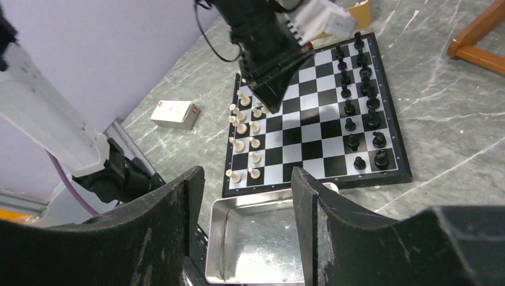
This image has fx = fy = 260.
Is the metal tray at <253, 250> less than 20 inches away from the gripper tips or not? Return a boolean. True
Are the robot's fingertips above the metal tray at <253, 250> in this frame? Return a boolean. True.
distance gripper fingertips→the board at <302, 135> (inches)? My estimate: 11.3 inches.
